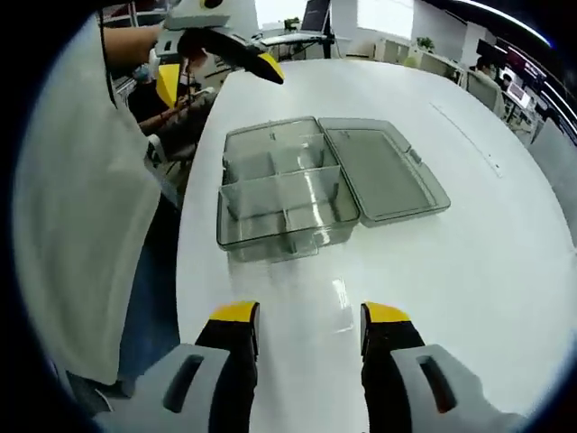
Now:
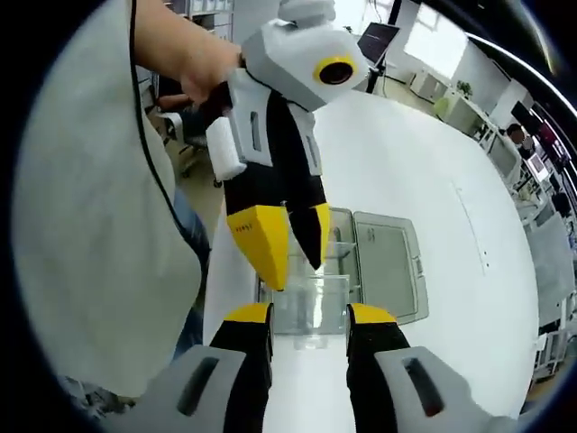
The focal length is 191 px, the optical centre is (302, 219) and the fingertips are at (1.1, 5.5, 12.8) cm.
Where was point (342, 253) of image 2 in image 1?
[316, 156]
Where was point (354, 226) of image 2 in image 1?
[322, 130]
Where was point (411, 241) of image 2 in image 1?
[396, 138]
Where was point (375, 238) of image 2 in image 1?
[351, 138]
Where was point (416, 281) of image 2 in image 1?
[419, 171]
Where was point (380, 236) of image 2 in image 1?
[357, 137]
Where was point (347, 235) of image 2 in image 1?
[316, 137]
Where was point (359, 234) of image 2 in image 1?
[330, 135]
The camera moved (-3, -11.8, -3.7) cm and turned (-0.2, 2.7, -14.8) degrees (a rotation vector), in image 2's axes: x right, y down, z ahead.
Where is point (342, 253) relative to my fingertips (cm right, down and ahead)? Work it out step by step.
Same point in image 1: (316, 156)
Lens distortion: small
With the camera's turn undone = (316, 156) rotated by (0.2, -2.7, 14.8) degrees = (323, 160)
Parallax in y = 160 - 253 = -93 px
Pixels from centre = 160 - 219 = -59 px
Depth = (focal length · move down - pixels from centre · move ahead) / parallax = (191 · (-11.8) - (-59) · (-3.7)) / (-93) = (-2253.8 - 218.3) / (-93) = -2472.1 / (-93) = 26.6 cm
Right of the camera ≈ 5.6 cm
Down from the camera ≈ 4.9 cm
From the fingertips = (right, down, depth) - fingertips = (5.6, 4.9, 26.6) - (1.1, 5.5, 12.8) = (4.5, -0.6, 13.8) cm
Would closing now pinch that exact spot? no
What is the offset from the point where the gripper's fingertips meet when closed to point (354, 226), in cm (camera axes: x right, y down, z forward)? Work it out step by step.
Same point in image 1: (322, 130)
Lens distortion: too large to triangulate
Depth ≈ 25.1 cm
Right of the camera ≈ 7.0 cm
Down from the camera ≈ 1.0 cm
From the fingertips = (right, down, depth) - fingertips = (7.0, 1.0, 25.1) - (1.1, 5.5, 12.8) = (5.9, -4.5, 12.3) cm
Would closing now pinch that exact spot? no
